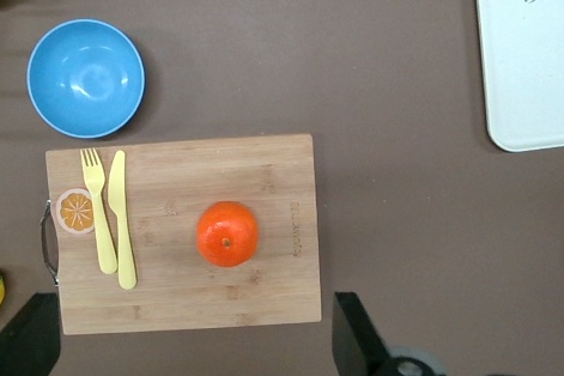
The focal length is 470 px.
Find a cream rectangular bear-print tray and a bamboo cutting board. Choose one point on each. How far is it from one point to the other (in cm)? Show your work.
Cream rectangular bear-print tray: at (558, 74), depth: about 56.7 cm
Bamboo cutting board: at (187, 194), depth: about 57.2 cm
Difference across the image: about 48.1 cm
Depth difference = 57.2 - 56.7 = 0.5 cm
Straight-line distance = sqrt(difference across the image^2 + depth difference^2) = sqrt(48.1^2 + 0.5^2) = 48.1 cm
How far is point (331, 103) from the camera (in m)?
0.576
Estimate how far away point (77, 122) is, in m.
0.550
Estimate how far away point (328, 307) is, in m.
0.592
